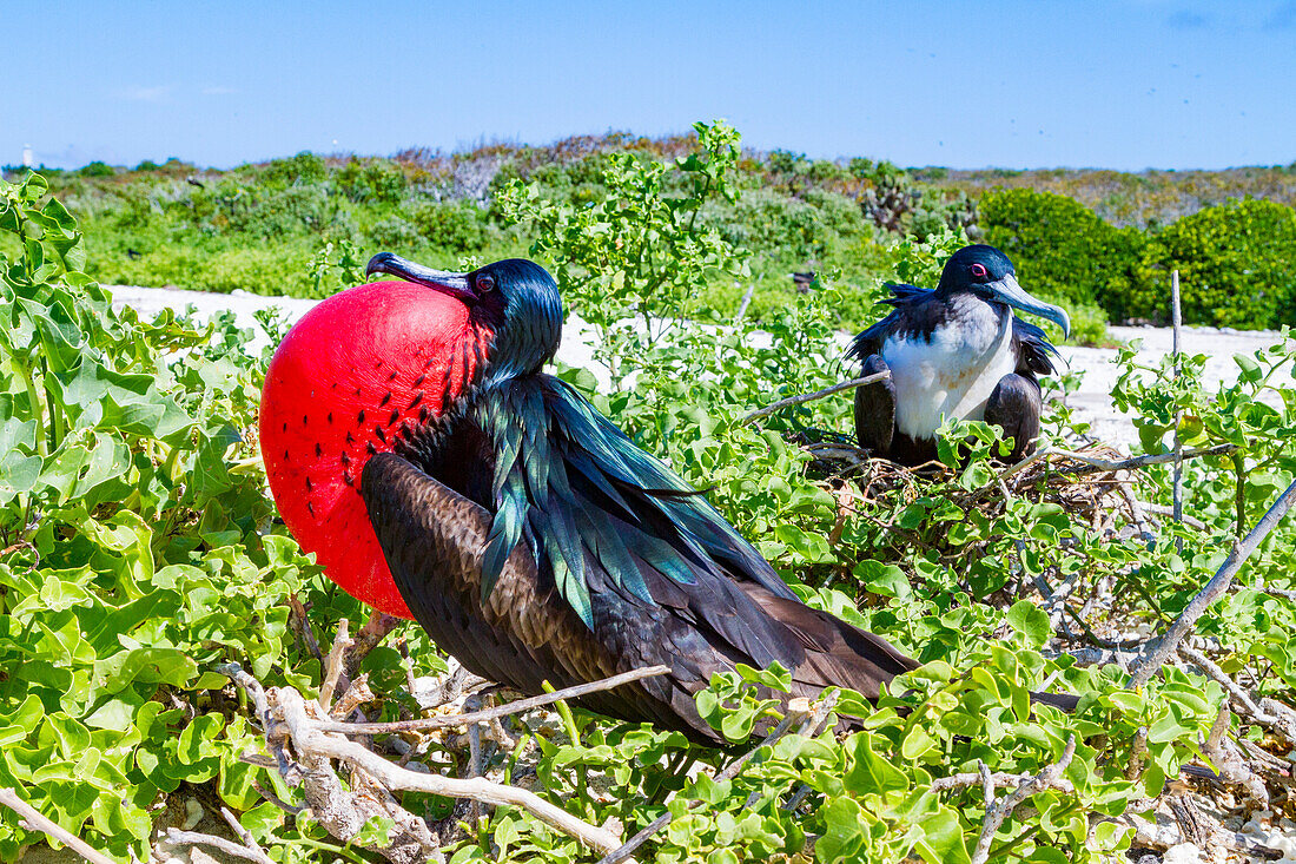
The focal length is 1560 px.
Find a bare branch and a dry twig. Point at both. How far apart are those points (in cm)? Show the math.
Bare branch: at (496, 710), depth ≈ 108.0 cm
Dry twig: at (381, 777), depth ≈ 106.5 cm
Difference across the image ≈ 8.8 cm
Depth difference = 108.0 - 106.5 = 1.5 cm
Straight-line distance = √(difference across the image² + depth difference²) = √(8.8² + 1.5²) = 8.9 cm
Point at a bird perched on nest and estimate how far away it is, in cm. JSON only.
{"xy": [520, 506], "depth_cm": 125.2}
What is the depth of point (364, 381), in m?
1.275
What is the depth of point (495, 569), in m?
1.207
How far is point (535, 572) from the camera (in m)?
1.225
